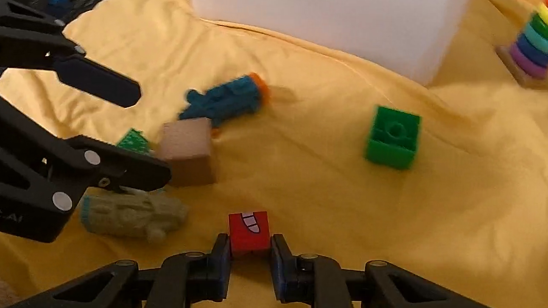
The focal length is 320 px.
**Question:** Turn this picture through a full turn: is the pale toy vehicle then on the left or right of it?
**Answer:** Left

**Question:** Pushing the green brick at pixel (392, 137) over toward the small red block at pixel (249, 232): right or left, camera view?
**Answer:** Left

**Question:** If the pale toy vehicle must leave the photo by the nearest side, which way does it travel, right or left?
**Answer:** Left

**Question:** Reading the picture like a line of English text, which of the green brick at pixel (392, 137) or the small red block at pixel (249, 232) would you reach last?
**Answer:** The green brick

